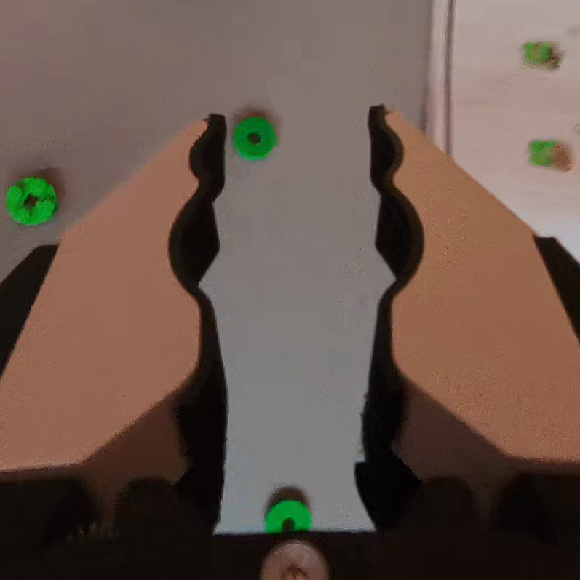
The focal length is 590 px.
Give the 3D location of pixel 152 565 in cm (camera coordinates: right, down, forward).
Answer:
(-1.2, 2.3, 5.8)

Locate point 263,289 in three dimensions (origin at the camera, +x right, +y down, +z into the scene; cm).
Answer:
(-0.9, -0.3, 21.9)

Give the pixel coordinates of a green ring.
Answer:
(253, 137)

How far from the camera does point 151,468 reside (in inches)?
2.96

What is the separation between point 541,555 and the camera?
0.06 metres

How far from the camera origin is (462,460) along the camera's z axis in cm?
7.1

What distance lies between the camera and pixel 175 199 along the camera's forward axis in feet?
0.34

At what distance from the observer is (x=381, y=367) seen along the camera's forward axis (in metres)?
0.08

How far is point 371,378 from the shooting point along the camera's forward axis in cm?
22.9

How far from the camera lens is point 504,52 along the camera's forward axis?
0.23m

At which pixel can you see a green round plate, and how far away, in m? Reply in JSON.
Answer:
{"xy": [31, 201], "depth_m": 0.199}

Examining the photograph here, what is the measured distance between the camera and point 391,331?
3.17 inches
